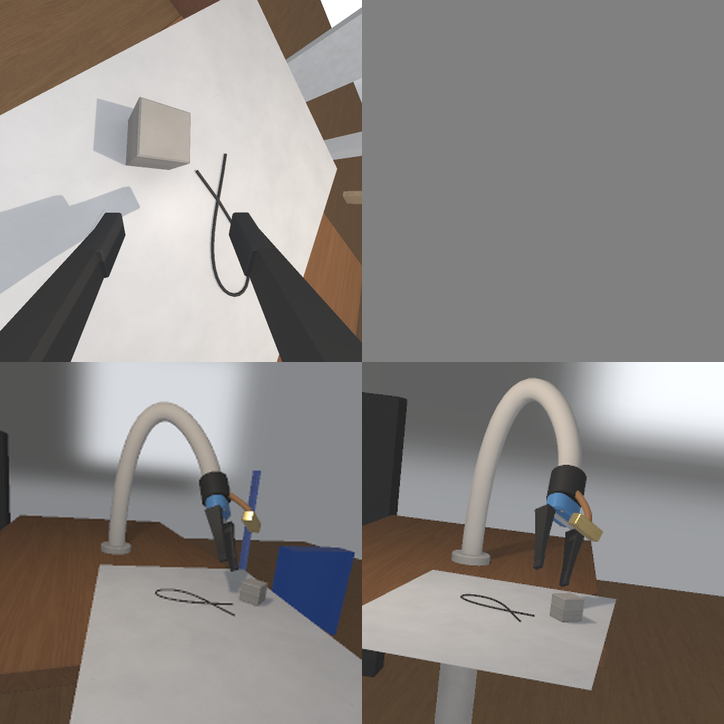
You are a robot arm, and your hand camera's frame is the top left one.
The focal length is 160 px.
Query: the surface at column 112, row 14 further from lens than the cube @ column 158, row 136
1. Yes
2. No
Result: 1
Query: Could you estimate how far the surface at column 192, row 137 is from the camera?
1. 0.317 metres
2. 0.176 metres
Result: 2
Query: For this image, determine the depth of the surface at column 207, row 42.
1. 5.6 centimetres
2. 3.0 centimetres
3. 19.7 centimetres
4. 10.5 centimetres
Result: 3
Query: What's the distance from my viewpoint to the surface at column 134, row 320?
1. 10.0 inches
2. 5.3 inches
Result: 2
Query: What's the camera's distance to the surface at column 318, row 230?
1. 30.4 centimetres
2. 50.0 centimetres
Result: 1
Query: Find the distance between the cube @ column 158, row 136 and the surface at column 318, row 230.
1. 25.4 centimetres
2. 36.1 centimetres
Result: 2
